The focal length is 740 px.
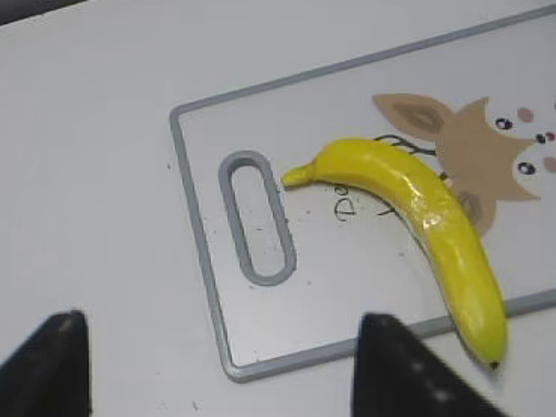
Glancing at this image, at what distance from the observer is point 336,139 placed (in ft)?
1.88

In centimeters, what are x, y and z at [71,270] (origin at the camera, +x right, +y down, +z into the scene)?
(-15.6, 4.7, 55.0)

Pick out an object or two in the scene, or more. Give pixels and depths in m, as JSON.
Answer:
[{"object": "board", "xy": [241, 331], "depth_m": 0.515}]

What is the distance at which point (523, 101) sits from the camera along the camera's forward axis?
0.57 metres

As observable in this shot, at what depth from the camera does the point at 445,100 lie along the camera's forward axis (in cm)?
57.6

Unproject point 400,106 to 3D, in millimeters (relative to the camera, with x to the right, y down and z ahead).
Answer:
(93, -79, 578)

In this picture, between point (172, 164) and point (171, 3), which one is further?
point (171, 3)

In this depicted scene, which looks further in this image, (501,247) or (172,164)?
(172,164)

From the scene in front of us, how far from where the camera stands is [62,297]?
542mm

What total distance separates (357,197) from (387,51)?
0.13 meters

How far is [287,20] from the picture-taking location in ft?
2.07

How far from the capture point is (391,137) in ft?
1.86

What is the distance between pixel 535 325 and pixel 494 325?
4.6 cm

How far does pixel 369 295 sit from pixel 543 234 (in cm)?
12.4

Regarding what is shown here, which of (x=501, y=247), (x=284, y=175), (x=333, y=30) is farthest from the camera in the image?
(x=333, y=30)

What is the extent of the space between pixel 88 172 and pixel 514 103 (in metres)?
0.33

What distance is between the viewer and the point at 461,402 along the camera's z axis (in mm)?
94

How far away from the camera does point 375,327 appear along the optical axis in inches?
4.52
